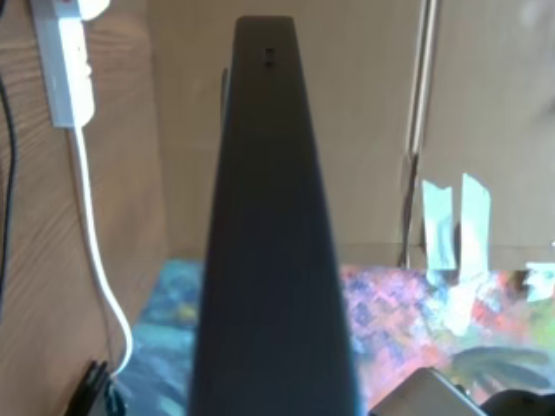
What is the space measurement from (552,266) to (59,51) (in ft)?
2.94

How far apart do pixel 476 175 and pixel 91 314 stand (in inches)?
26.06

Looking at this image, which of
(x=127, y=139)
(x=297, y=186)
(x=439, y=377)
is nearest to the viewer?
(x=297, y=186)

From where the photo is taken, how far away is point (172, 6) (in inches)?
35.02

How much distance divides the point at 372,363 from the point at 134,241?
57.3 cm

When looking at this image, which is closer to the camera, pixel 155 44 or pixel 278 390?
pixel 278 390

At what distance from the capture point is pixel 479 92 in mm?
915

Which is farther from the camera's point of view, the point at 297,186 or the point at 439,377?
the point at 439,377

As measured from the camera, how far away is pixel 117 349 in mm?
748

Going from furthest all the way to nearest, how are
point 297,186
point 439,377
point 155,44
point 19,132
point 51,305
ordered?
point 155,44 → point 51,305 → point 19,132 → point 439,377 → point 297,186

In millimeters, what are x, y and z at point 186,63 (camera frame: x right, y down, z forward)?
(-146, -230, 920)

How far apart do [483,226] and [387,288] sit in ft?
0.68

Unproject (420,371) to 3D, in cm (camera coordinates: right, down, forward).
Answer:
(4.3, 4.9, 16.5)

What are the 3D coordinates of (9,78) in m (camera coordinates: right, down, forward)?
(-0.222, -0.106, 0.472)

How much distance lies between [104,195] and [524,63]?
2.172ft

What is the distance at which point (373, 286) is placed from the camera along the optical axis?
106.2 centimetres

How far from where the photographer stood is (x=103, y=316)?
69.8cm

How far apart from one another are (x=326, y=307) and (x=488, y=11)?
0.92 metres

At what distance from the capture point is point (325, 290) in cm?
6.3

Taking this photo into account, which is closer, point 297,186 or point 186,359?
point 297,186

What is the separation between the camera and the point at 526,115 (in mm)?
924

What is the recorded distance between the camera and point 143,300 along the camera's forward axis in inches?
34.82

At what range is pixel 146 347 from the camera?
3.745 ft
